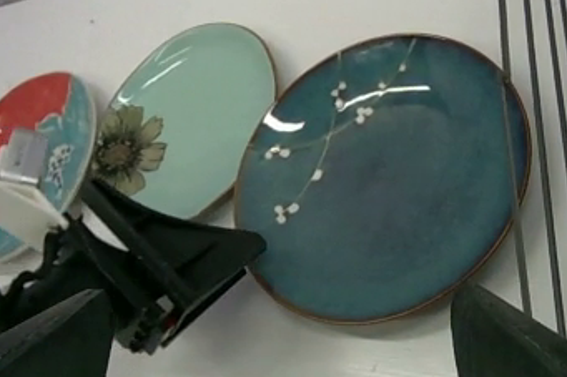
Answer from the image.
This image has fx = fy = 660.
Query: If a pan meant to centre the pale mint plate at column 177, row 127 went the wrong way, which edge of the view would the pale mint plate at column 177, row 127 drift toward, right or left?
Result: left
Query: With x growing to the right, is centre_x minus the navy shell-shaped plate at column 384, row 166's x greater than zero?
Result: no
